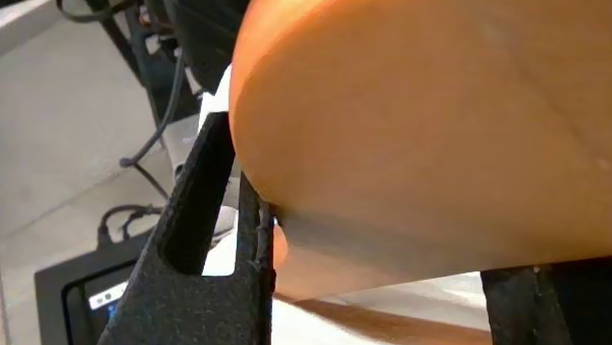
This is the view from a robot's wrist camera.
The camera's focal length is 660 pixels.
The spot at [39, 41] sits 173.3 centimeters from the camera.
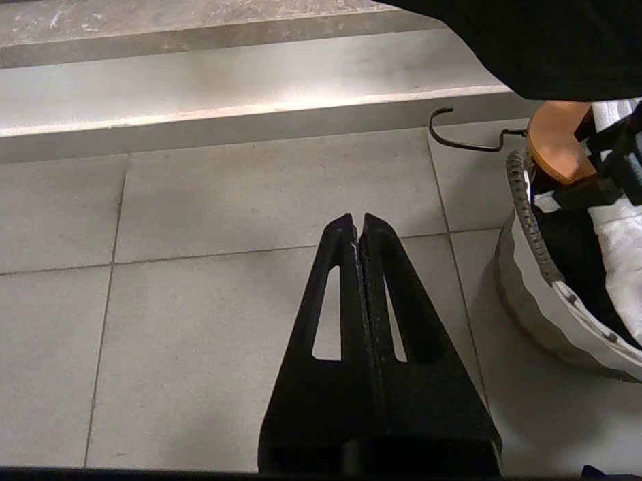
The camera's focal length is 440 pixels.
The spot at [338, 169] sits 84.0 centimeters from the camera.
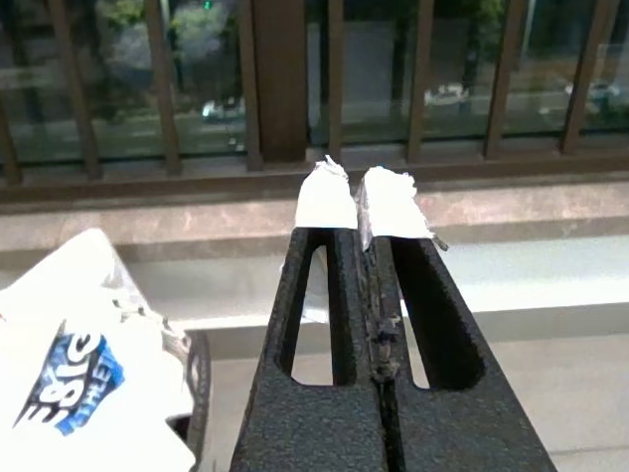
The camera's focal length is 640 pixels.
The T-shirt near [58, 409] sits 64.2 centimeters from the camera.
